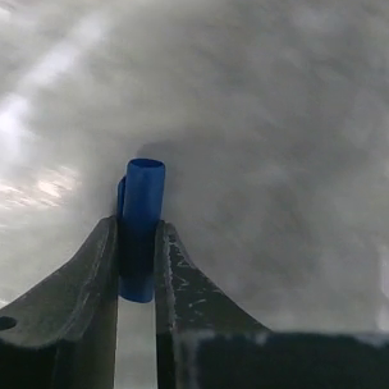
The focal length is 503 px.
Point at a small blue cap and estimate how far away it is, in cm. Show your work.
Location: (142, 182)
Edge pixels: (129, 300), (144, 159)
Size in pixels = √((144 − 129)² + (300 − 159)²) = 142 px
True size ≈ 4.3 cm
Depth = focal length × true size ÷ size in pixels = 503 × 4.3 ÷ 142 = 15.2 cm
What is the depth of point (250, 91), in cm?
14.2
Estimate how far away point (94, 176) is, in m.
0.15
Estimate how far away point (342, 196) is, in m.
0.15
